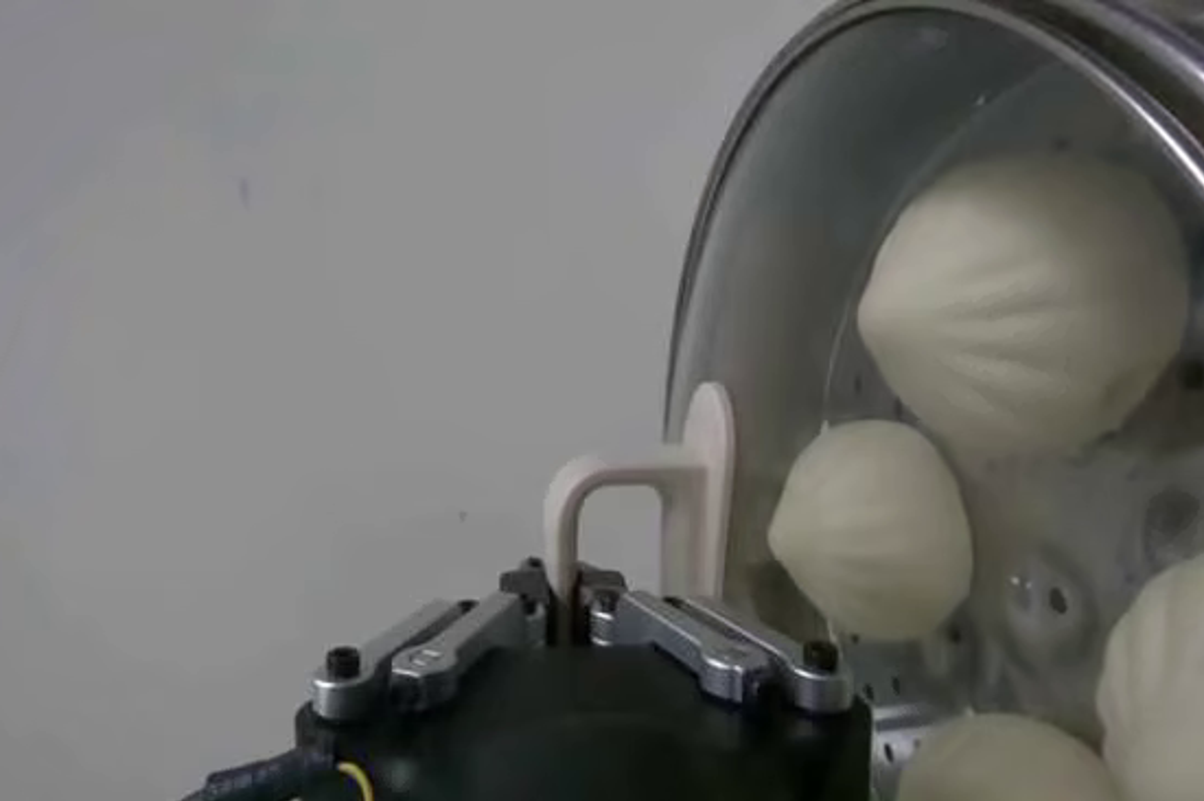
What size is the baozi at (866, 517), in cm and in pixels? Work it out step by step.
Physical span ≈ 7.0 cm
Edge pixels: (808, 448), (947, 614)
Span in pixels = √((947 - 808)² + (614 - 448)²) = 217 px
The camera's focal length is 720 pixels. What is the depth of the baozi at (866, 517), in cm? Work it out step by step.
Distance = focal length · physical span / span in pixels = 720 · 7.0 / 217 = 23.2 cm
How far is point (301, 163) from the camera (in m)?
0.469
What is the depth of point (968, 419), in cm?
18.2
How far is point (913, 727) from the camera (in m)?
0.262
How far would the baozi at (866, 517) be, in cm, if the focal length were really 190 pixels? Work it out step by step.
Distance = focal length · physical span / span in pixels = 190 · 7.0 / 217 = 6.1 cm
